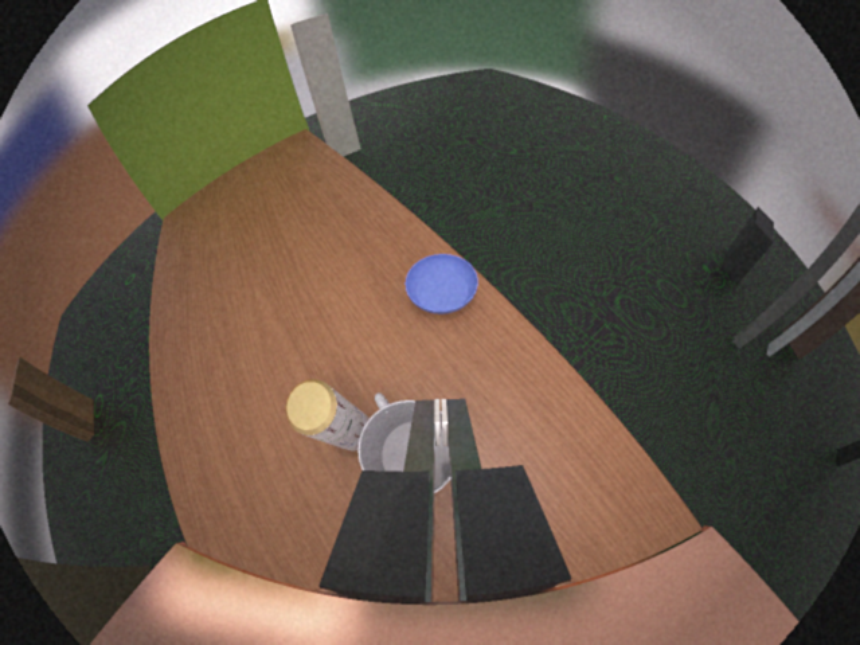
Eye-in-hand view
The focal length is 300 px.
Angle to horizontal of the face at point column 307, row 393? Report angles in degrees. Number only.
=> 0
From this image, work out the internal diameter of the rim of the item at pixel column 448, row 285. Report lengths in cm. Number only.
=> 10
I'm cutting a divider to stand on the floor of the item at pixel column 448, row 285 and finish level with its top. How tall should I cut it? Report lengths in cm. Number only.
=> 2
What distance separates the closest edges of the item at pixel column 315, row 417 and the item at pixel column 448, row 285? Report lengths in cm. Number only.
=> 16
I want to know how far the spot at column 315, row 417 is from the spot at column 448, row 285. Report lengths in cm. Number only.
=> 29
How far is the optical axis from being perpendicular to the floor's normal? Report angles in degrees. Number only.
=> 60
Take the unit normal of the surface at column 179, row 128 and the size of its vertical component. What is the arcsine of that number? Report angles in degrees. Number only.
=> 0
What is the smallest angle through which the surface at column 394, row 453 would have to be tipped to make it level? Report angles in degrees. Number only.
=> 0
